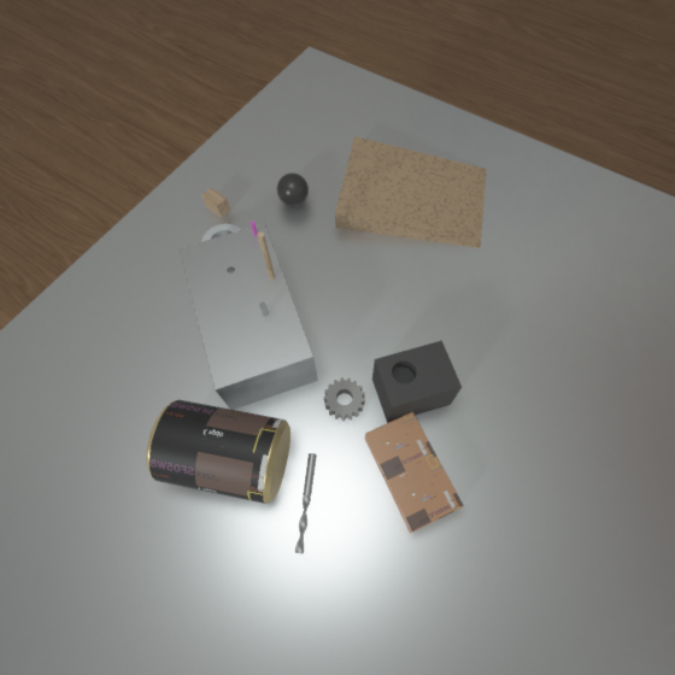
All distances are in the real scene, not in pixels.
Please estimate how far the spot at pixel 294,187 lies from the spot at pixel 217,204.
0.10 m
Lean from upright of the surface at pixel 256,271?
90°
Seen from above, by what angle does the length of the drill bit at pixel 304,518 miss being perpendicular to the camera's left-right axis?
9°
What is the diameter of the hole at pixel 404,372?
0.02 m
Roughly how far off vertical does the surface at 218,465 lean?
61°
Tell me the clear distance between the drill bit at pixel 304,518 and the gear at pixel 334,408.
0.04 m
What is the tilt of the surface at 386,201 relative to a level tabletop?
9°
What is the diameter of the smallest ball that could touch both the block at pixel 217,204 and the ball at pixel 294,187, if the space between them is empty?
0.06 m
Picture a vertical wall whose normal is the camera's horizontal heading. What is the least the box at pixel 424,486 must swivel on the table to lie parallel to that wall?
66°
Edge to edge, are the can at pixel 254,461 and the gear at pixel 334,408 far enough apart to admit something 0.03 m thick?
Yep
